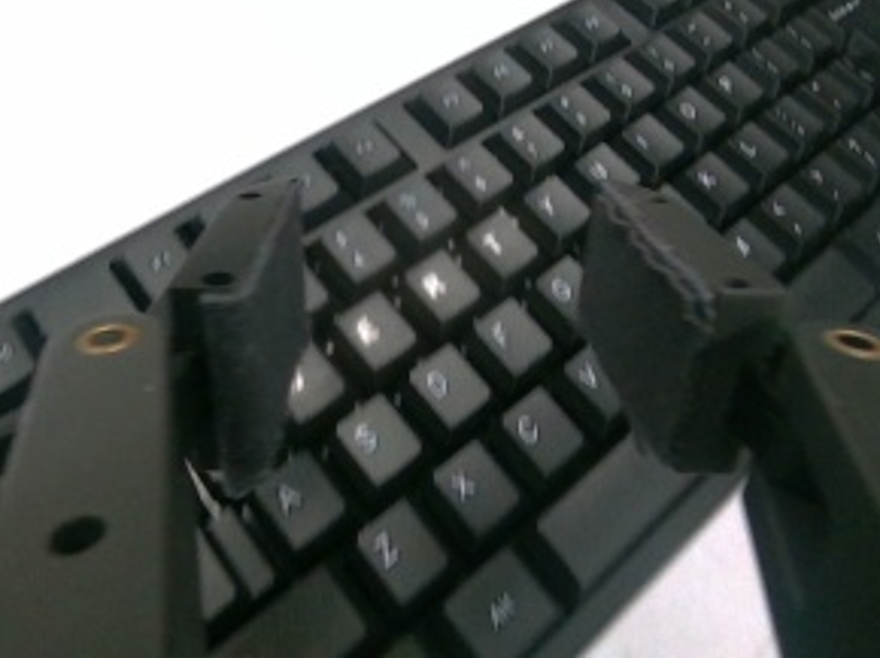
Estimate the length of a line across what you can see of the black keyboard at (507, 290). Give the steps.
True size ≈ 13.0 cm
Edge pixels: (400, 91), (657, 569)
Size in the image = √((657 - 400)² + (569 - 91)²) = 543 px
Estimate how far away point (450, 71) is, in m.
0.185
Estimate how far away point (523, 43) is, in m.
0.188
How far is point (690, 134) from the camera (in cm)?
18.0
